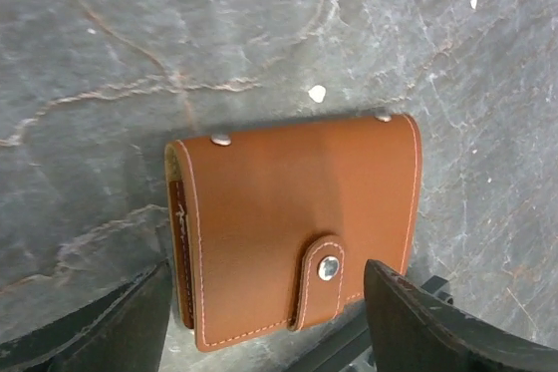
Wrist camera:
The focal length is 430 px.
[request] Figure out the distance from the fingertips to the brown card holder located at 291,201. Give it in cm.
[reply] The fingertips are 2.4 centimeters from the brown card holder located at 291,201.
